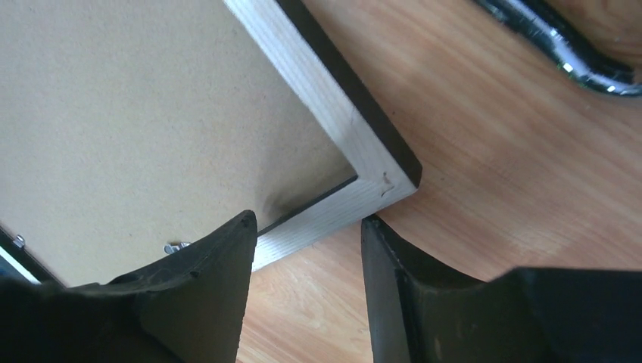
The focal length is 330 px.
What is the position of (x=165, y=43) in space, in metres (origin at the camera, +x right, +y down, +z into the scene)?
(-0.066, -0.059, 0.139)

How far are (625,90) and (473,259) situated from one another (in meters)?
0.082

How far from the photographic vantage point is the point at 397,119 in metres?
0.124

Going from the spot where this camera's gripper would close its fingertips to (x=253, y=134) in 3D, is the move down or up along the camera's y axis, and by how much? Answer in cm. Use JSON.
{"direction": "up", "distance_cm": 3.8}

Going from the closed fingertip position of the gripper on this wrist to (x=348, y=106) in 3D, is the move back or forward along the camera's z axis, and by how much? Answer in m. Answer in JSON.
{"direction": "back", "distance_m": 0.036}

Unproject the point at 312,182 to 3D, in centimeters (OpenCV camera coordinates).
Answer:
(-0.2, 0.1, 14.7)

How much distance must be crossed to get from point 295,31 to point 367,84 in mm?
33

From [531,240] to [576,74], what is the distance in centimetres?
6.7

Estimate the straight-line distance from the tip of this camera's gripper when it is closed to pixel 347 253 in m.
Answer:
0.033

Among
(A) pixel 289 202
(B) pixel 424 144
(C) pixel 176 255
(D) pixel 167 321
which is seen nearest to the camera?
(D) pixel 167 321

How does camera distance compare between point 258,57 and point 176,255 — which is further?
point 258,57

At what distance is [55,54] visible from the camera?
0.165m

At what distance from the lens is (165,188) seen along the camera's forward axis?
183 mm

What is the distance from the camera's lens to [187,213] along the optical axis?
187mm

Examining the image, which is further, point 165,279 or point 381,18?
point 381,18

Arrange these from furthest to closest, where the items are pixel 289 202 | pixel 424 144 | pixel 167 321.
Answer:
pixel 289 202 > pixel 424 144 > pixel 167 321

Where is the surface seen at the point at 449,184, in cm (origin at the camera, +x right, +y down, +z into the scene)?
(5.3, 0.2, 12.9)

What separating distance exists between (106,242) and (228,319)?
0.183m

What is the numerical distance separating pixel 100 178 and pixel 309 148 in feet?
0.476

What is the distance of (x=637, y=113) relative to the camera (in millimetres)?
98

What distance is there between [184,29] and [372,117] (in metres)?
0.086

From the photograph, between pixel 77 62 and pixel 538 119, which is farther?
pixel 77 62

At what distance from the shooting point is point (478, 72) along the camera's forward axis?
107mm

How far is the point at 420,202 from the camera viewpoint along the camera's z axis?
138 mm

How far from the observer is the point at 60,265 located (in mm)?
278

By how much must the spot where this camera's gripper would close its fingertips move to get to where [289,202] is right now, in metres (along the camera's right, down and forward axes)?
(-0.008, -0.007, 0.008)

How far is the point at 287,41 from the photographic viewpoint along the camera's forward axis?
110mm
